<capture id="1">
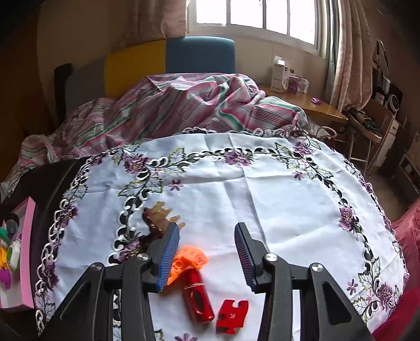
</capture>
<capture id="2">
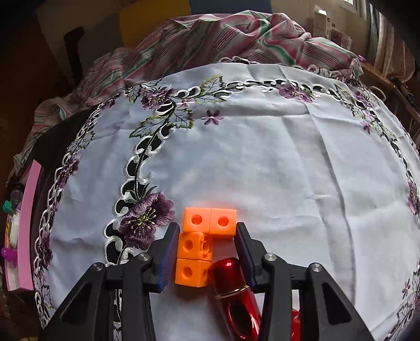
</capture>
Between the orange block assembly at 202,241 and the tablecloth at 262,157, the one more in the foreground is the orange block assembly.
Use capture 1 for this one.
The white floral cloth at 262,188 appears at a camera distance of 297 mm.
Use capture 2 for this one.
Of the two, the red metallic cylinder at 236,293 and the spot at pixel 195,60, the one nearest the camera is the red metallic cylinder at 236,293.
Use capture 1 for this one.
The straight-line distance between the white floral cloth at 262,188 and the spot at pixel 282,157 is 132 mm.
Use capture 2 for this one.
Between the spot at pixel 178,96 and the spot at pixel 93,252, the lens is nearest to the spot at pixel 93,252.
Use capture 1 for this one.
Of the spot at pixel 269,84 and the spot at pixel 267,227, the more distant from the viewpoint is the spot at pixel 269,84.
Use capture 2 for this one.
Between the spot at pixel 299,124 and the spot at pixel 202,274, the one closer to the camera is the spot at pixel 202,274.
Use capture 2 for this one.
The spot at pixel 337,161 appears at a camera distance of 140 mm.
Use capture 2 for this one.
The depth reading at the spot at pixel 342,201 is 119 mm.
